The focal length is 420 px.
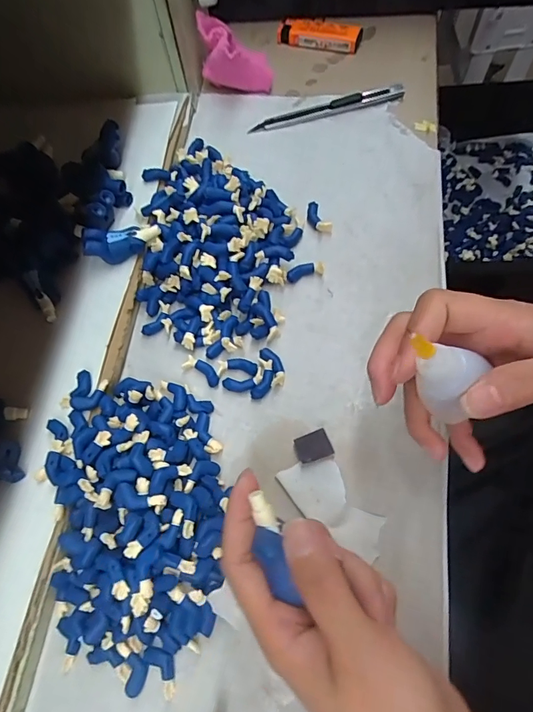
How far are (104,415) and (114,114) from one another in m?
0.30

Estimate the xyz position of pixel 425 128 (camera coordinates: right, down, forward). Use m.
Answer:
(0.134, -0.190, 0.392)

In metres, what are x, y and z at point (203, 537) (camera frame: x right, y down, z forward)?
(-0.038, 0.109, 0.239)

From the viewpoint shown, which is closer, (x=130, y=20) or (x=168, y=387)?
(x=168, y=387)

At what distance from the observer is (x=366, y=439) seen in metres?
0.28

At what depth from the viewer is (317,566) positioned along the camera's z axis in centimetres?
15.9

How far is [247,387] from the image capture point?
29.3cm

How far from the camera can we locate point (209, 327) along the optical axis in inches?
12.35

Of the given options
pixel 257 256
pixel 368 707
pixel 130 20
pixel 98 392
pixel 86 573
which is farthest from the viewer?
pixel 130 20

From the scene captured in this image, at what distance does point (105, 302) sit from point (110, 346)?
40 mm

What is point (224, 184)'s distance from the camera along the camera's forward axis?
0.35 m

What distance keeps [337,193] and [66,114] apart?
26.5cm

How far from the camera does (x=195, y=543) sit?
23.9 cm

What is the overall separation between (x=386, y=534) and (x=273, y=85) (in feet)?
1.33

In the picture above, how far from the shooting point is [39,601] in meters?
0.23

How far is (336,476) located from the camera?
26.3cm

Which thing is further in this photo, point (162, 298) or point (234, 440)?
point (162, 298)

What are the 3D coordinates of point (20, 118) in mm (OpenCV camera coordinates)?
(-231, -218, 407)

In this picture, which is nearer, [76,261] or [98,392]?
[98,392]

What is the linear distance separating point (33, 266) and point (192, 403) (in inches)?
6.31

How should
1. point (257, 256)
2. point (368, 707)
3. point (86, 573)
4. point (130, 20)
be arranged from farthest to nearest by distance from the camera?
1. point (130, 20)
2. point (257, 256)
3. point (86, 573)
4. point (368, 707)

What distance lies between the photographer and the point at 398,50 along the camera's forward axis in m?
0.45

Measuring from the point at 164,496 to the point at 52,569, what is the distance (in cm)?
8.3
